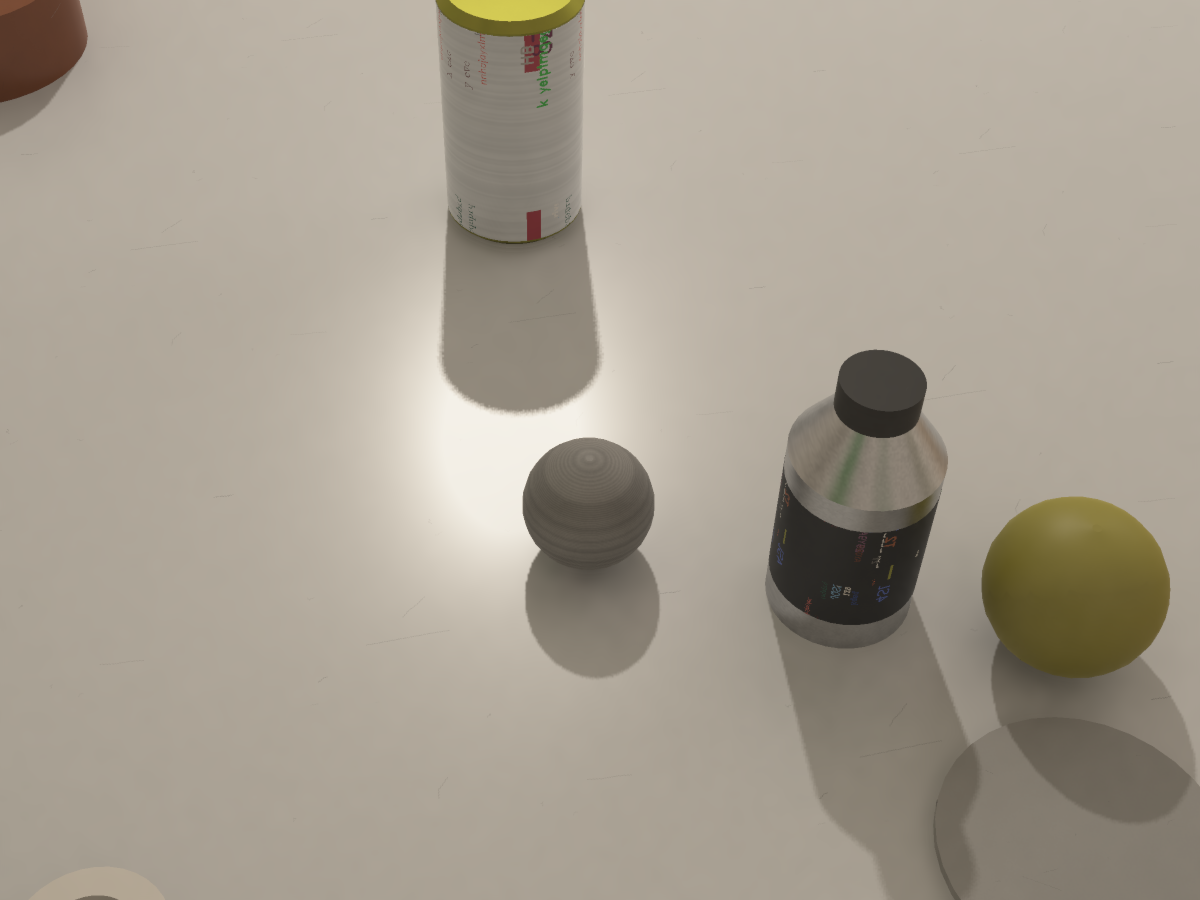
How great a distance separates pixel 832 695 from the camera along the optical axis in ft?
1.92

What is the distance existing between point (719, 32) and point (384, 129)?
0.20 m

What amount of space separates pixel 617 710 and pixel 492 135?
0.28 m

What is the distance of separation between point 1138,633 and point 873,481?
0.364ft

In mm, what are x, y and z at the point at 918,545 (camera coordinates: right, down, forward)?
(115, 34, 568)

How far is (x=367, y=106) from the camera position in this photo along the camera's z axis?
834 mm

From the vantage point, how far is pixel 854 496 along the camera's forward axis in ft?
1.78

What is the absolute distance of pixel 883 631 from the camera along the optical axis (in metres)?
0.60

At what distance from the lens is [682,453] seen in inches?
26.28

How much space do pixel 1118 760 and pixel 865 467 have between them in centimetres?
14.4

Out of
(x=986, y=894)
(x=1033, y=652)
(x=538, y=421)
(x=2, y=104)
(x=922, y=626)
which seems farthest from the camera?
(x=2, y=104)

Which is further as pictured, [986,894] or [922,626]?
[922,626]

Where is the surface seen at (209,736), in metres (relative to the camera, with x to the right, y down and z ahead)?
(-0.141, 0.103, 0.567)

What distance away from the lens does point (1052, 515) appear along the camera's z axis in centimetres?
56.5

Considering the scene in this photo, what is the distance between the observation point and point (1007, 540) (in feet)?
1.88

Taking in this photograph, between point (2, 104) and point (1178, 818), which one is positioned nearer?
point (1178, 818)

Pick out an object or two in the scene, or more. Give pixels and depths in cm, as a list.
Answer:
- bottle (856,505): 54.2 cm
- ball (1075,587): 54.8 cm

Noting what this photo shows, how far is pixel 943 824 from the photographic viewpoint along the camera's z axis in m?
0.55
